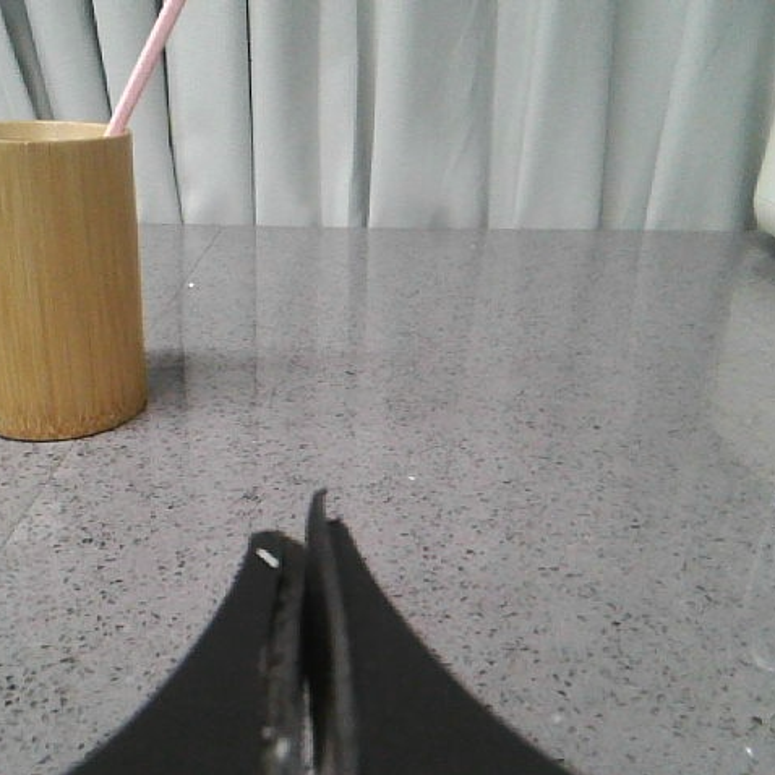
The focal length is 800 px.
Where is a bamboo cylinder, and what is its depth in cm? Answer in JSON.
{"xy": [44, 276], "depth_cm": 33.2}
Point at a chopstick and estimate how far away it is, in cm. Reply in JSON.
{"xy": [148, 62], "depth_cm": 34.9}
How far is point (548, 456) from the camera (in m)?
0.347
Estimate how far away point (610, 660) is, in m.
0.234
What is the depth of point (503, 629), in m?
0.246
